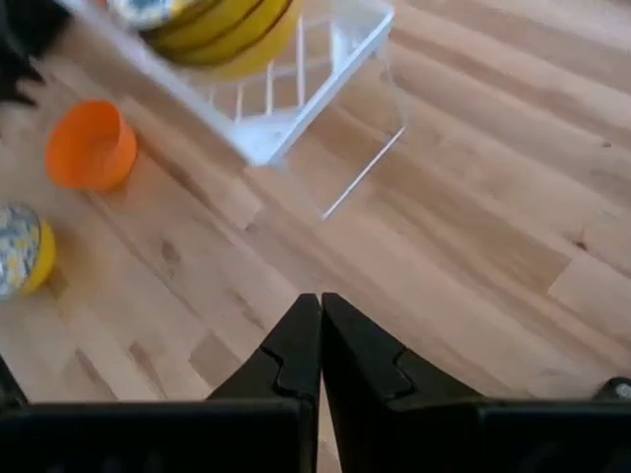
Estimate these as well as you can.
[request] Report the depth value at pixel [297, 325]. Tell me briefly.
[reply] Pixel [297, 325] sits 84mm from the camera.
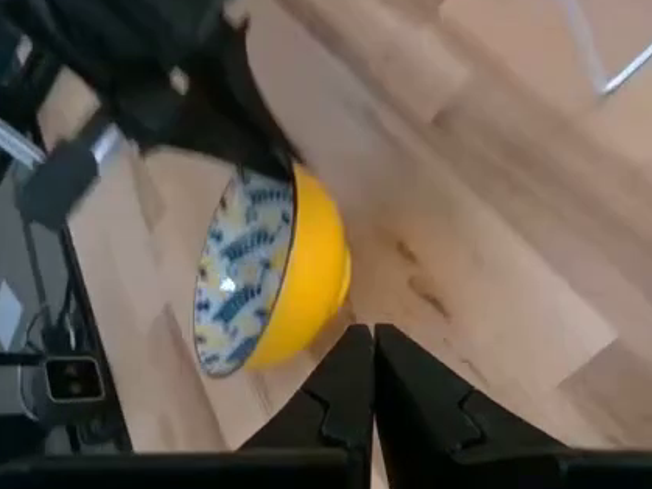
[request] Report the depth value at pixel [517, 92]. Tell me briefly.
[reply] Pixel [517, 92] sits 249mm from the camera.
